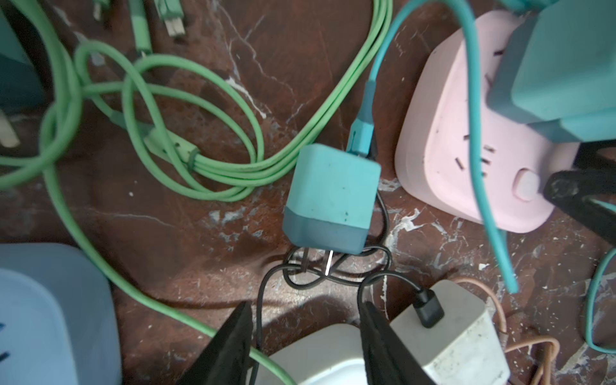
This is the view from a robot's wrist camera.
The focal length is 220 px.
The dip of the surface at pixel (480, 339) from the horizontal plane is 4°.
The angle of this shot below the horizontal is 77°.
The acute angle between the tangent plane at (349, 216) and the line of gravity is 87°.
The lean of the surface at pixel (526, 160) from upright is 88°.
